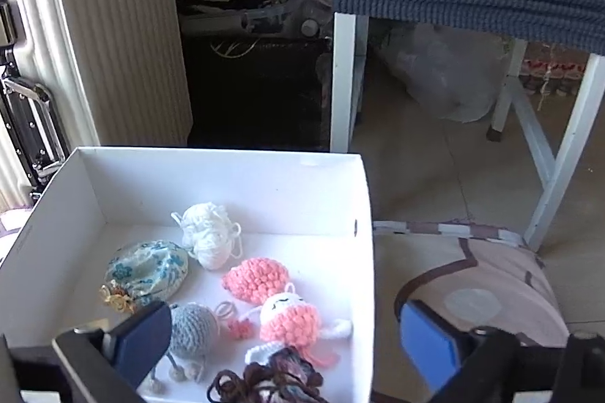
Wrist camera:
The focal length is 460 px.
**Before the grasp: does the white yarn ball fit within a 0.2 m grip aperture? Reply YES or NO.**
YES

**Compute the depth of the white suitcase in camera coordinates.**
0.420 m

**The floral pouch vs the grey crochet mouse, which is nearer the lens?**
the grey crochet mouse

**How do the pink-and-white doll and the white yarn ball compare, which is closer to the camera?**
the pink-and-white doll

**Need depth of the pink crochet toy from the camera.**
0.416 m

